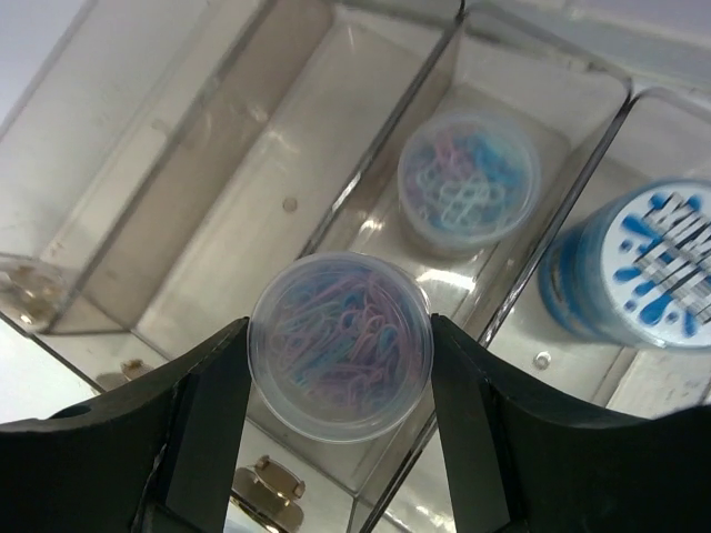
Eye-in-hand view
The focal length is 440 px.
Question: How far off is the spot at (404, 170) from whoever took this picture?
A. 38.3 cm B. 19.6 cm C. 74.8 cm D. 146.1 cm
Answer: B

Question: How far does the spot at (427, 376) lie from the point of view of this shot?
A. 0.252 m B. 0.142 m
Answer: B

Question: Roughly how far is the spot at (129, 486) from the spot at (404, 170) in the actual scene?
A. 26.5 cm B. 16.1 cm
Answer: B

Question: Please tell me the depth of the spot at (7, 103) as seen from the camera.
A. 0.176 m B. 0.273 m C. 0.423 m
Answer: B

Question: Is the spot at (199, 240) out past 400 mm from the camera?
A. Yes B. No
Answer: B

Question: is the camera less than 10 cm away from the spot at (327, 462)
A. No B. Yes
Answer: A

